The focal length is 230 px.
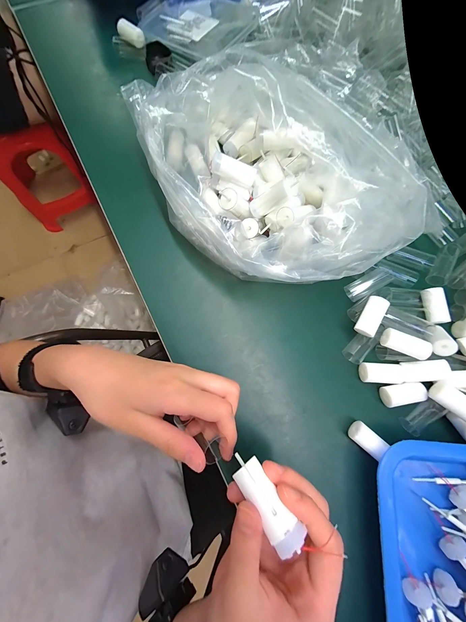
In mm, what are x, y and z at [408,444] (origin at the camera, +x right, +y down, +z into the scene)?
(165, 126, 218)

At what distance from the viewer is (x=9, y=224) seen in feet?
3.465

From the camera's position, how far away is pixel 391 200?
221 mm

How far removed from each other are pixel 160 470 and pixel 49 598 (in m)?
0.215

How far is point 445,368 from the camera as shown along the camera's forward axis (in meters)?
0.241

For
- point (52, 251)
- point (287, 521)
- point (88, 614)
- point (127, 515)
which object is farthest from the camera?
point (52, 251)

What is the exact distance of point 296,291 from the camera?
0.917 ft

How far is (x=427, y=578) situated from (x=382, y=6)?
0.704 meters

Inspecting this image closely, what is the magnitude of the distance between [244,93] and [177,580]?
0.504 metres

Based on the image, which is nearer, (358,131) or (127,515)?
(358,131)

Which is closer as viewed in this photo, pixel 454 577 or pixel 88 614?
pixel 88 614

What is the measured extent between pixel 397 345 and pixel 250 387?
0.159 metres

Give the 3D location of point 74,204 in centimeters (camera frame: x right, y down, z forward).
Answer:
(-70.1, -46.9, 102.8)

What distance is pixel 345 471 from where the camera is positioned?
9.35 inches

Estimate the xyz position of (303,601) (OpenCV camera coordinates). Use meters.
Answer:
(0.041, 0.166, 0.133)

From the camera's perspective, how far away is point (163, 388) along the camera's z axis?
0.169m

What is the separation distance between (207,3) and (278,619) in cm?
72.4

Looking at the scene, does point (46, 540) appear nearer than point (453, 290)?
Yes

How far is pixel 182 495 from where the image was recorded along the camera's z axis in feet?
1.235

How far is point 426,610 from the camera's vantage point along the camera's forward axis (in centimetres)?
19.6

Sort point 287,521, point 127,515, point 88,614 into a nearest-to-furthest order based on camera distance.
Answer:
point 287,521
point 88,614
point 127,515

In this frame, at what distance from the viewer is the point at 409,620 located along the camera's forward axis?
0.198 meters

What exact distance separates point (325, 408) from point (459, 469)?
140 mm
